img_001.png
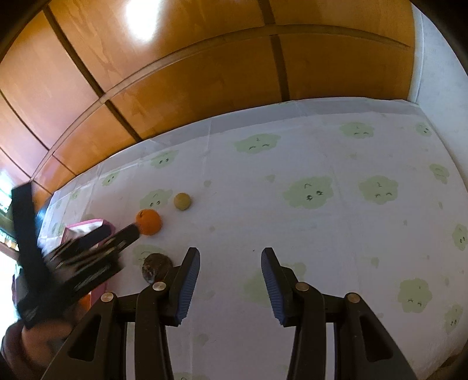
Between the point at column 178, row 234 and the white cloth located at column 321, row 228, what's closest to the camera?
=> the white cloth located at column 321, row 228
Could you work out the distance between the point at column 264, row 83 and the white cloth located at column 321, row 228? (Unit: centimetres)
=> 29.8 centimeters
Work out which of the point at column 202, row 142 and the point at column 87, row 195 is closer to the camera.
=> the point at column 202, row 142
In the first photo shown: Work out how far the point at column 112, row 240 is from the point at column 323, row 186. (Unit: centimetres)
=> 25.6 centimeters
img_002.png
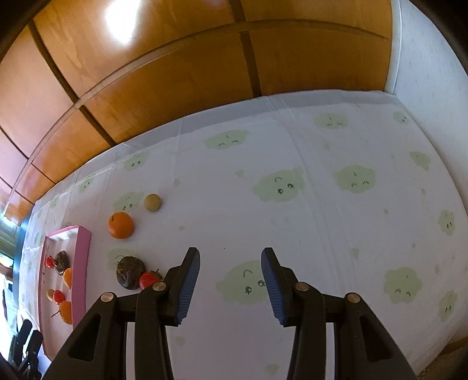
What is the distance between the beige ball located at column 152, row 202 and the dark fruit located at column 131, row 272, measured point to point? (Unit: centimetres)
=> 9.8 centimeters
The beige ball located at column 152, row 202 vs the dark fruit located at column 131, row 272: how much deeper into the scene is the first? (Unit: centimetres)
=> 5.1 centimeters
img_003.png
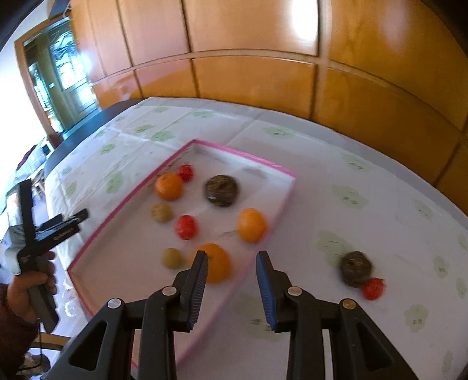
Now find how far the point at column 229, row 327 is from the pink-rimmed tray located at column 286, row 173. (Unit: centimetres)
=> 20.7 centimeters
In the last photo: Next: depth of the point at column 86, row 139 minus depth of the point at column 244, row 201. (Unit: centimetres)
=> 26.3 centimeters
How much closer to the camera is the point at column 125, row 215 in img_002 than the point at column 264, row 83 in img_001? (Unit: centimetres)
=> 7.9 centimeters
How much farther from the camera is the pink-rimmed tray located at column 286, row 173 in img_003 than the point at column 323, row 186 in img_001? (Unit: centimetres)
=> 4.3 centimeters
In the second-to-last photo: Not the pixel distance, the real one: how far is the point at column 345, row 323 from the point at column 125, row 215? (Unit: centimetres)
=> 26.3 centimeters
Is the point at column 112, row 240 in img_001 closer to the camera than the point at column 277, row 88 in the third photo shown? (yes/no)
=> yes
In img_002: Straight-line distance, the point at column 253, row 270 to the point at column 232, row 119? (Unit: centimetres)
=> 25.2 centimeters
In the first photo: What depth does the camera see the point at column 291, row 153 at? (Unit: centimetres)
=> 24.8 centimeters
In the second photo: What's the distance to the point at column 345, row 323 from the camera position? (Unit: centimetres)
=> 5.0 centimeters
